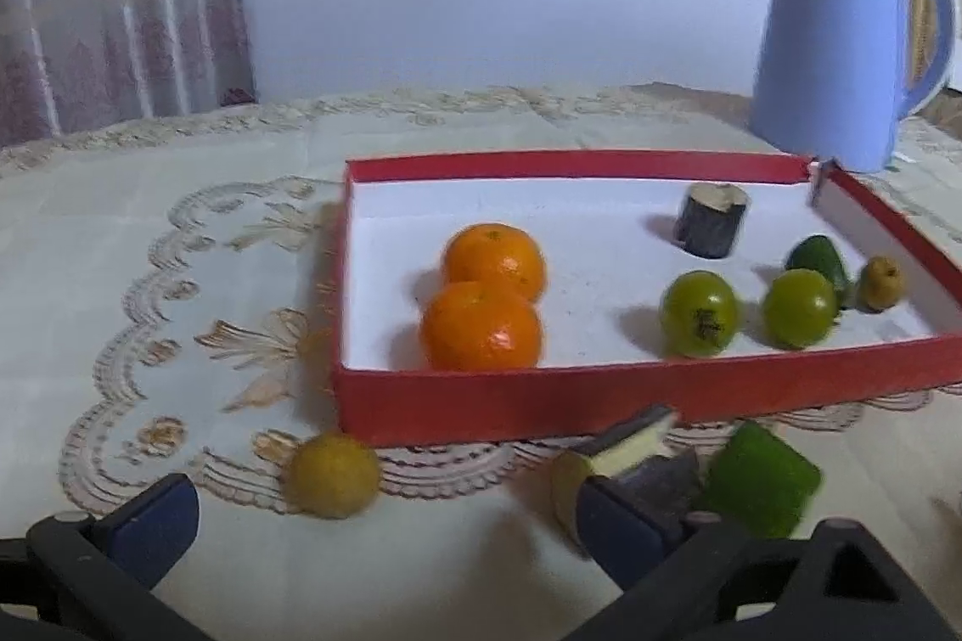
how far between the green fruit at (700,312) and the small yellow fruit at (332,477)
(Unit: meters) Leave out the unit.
0.146
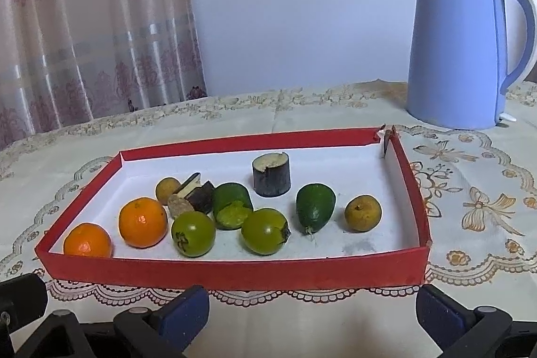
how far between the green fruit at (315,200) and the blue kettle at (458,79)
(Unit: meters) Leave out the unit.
0.297
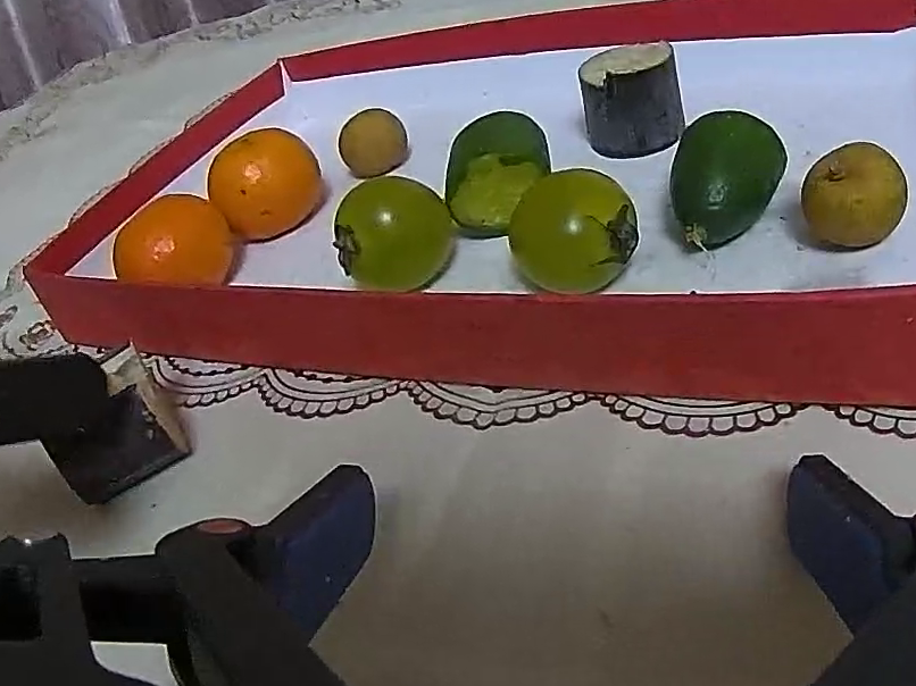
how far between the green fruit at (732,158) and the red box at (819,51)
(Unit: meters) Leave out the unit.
0.110
